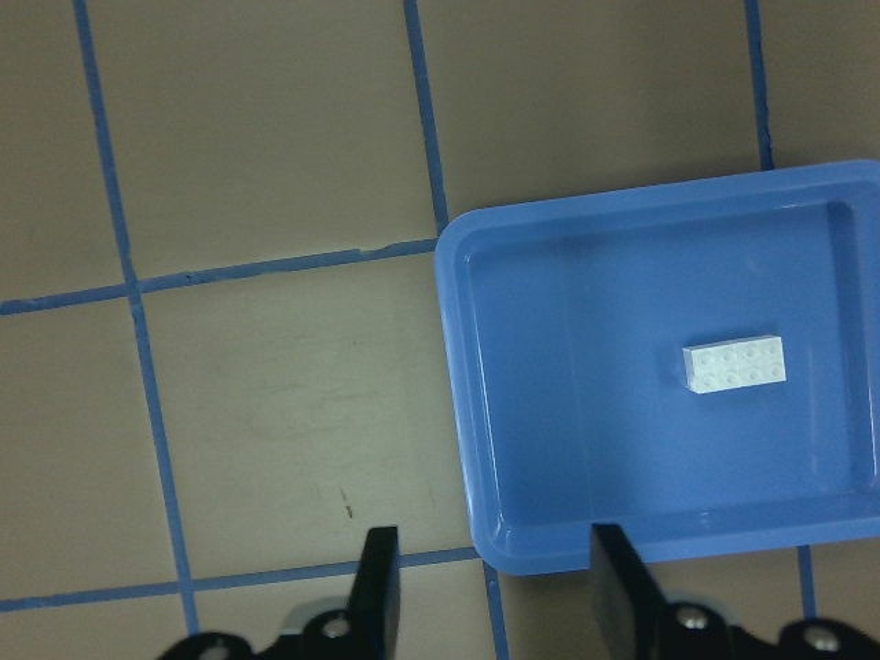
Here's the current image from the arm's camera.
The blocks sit 45.4 cm from the camera.
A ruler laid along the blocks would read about 6.8 cm.
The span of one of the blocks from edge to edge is 3.3 cm.
